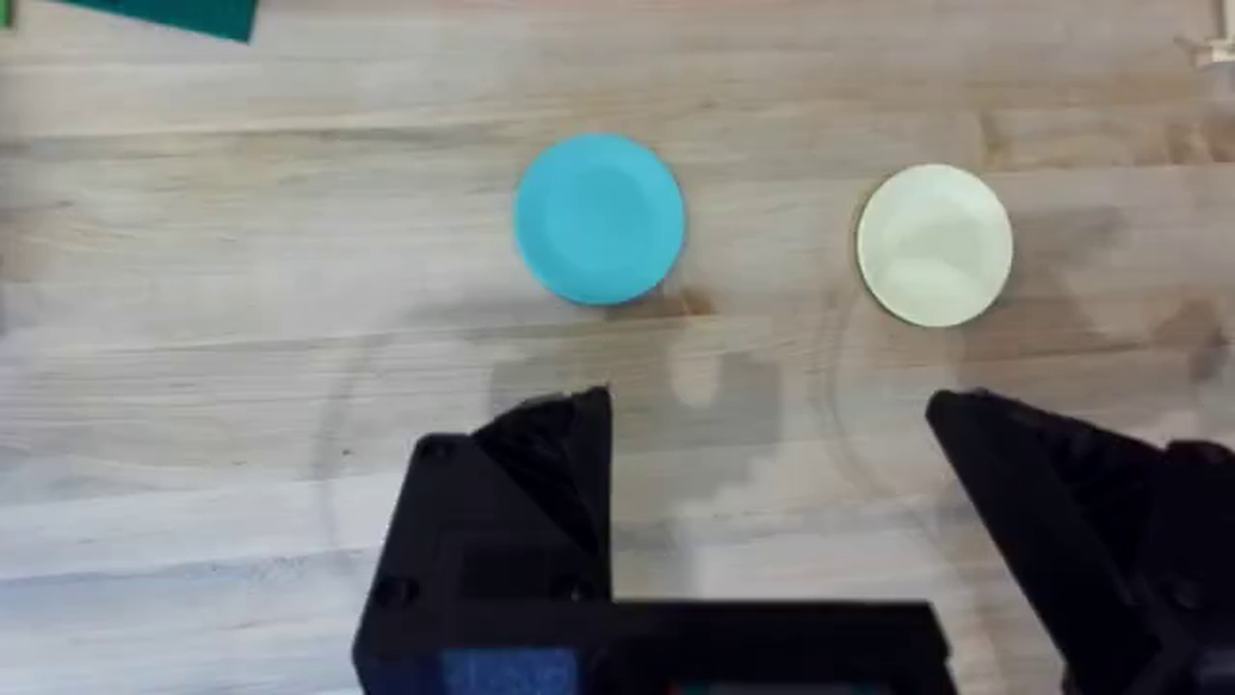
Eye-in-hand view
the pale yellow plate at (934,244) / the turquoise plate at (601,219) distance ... 23.9cm.
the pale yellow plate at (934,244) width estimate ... 11.7cm.
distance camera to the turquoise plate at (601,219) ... 47.4cm.
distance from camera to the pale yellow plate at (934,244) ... 50.0cm.
